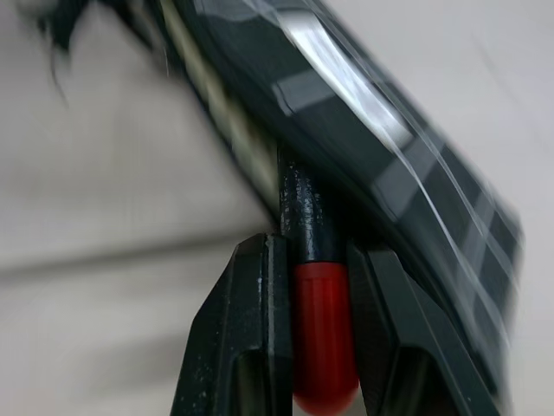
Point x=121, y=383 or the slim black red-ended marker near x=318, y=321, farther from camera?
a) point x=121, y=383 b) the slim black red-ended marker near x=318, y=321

a)

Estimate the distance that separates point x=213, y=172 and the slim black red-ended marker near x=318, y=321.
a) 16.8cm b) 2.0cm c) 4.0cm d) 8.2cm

d)

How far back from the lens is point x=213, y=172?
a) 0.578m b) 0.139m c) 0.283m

b)

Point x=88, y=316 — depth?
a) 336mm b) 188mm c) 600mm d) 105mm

d)

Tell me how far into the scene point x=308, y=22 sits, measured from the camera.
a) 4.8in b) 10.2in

a)

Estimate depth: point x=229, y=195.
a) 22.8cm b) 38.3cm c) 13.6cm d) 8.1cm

c)

